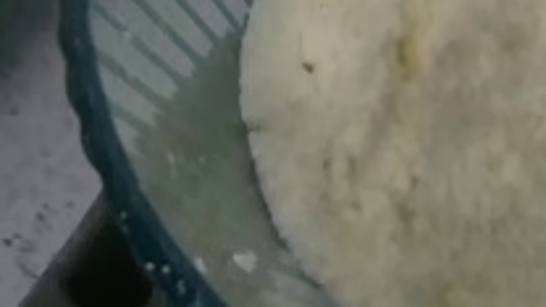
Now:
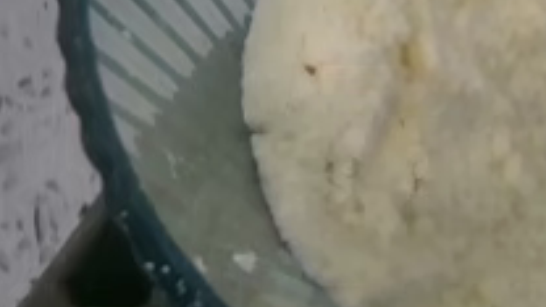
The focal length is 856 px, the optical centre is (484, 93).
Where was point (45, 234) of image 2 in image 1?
hidden
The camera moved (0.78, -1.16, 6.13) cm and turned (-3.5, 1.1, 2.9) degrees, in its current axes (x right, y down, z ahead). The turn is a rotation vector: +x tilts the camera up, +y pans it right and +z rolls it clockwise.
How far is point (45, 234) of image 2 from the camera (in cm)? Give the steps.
In image 1: hidden, so can't triangulate
Estimated depth ≈ 17.6 cm
